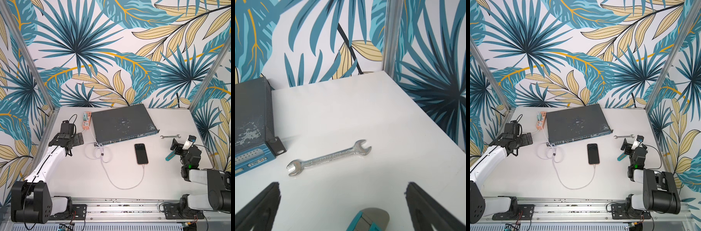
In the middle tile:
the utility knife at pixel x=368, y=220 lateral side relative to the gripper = right
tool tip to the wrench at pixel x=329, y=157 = 0.147m
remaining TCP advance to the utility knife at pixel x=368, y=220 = 0.024m
